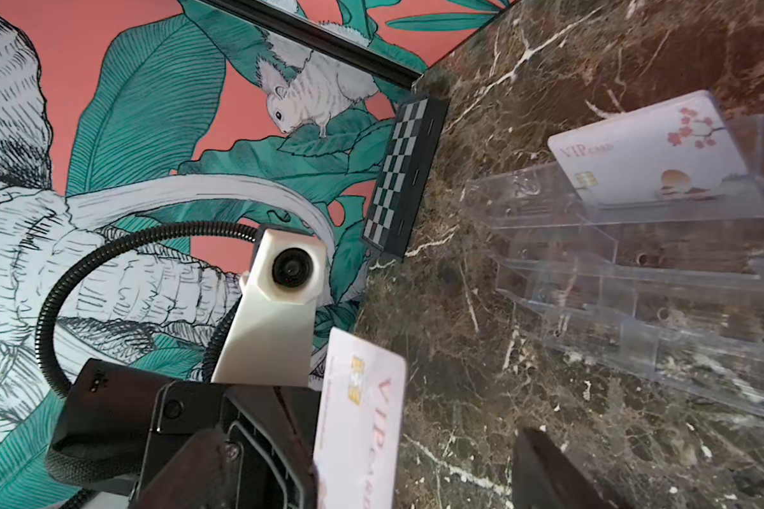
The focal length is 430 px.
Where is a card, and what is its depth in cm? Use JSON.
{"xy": [651, 154], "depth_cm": 19.9}
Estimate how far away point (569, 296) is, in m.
0.342
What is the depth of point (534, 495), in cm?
8.2
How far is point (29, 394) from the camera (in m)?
0.658
